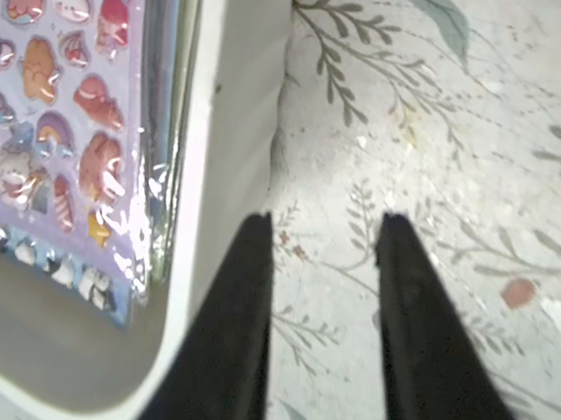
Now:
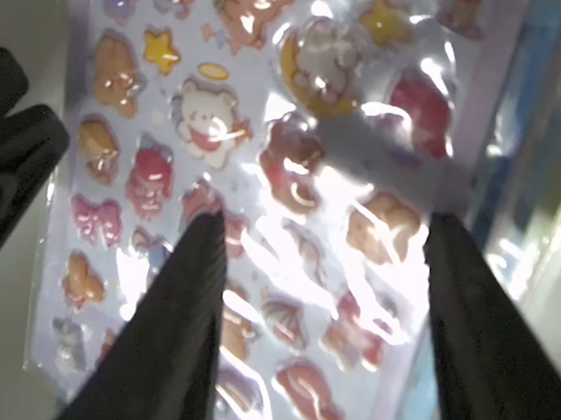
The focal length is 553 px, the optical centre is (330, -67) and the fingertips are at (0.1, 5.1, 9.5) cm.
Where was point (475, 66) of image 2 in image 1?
out of view
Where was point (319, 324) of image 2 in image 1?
[93, 36]
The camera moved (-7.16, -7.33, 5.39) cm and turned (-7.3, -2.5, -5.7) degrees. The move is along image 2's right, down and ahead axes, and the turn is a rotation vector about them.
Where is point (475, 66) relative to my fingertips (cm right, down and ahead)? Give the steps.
In image 1: out of view, so can't triangulate
Depth ≈ 9.0 cm
Right of the camera ≈ 2.4 cm
Down from the camera ≈ 2.0 cm
Offset = (right, down, depth) - fingertips = (2.4, 2.0, 9.0) - (0.1, 5.1, 9.5) = (2.3, -3.1, -0.5) cm
Is that point where the fingertips would close? no
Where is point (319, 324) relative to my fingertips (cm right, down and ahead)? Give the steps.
In image 1: (93, 36)
Lens distortion: small
Without the rotation = (93, 36) rotated by (7.3, 2.5, 5.7) degrees = (119, -59)
Shift in y = -59 - 324 = -383 px
Pixels from centre = -59 - (-67) = 8 px
Depth = (focal length · move down - pixels from centre · move ahead) / shift = (553 · (-7.33) - 8 · 5.39) / (-383) = (-4053.49 - 43.12) / (-383) = -4096.61 / (-383) = 10.7 cm
Right of the camera ≈ -0.2 cm
Down from the camera ≈ 7.1 cm
Offset = (right, down, depth) - fingertips = (-0.2, 7.1, 10.7) - (0.1, 5.1, 9.5) = (-0.3, 2.0, 1.2) cm
Is that point where the fingertips would close? no
